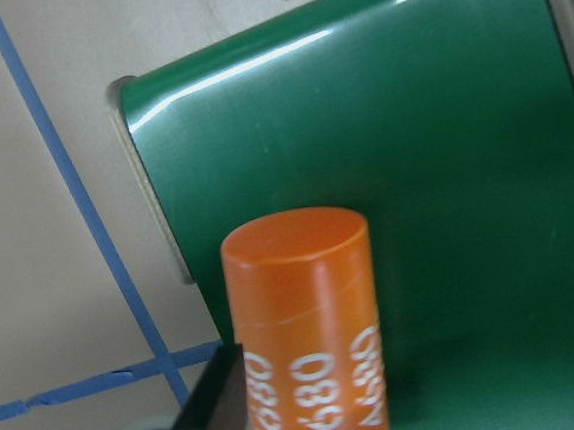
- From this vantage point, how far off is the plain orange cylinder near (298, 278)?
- 163 mm, roughly.
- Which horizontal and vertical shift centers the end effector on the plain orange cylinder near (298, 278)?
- You'd go 32 mm to the left and 21 mm up.
